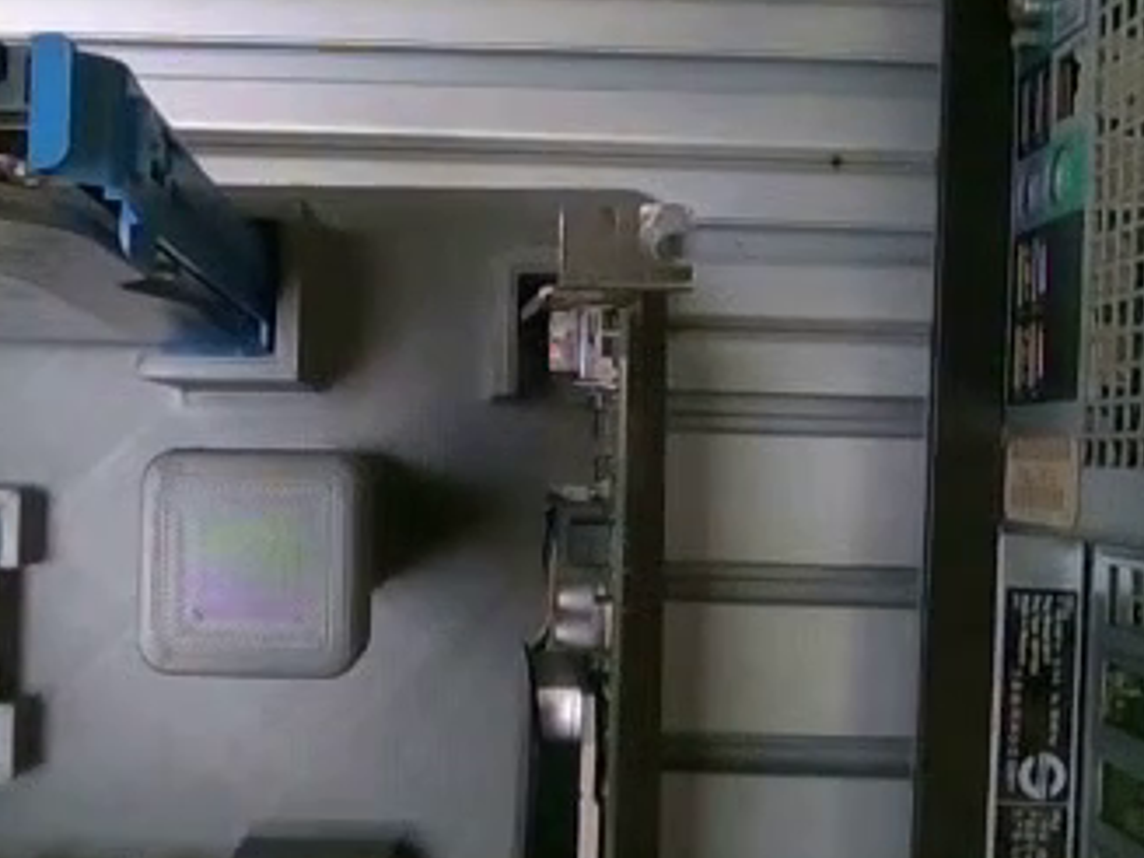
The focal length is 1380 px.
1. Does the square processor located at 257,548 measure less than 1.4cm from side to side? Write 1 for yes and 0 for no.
0
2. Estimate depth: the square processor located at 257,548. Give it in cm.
The depth is 17.6cm.
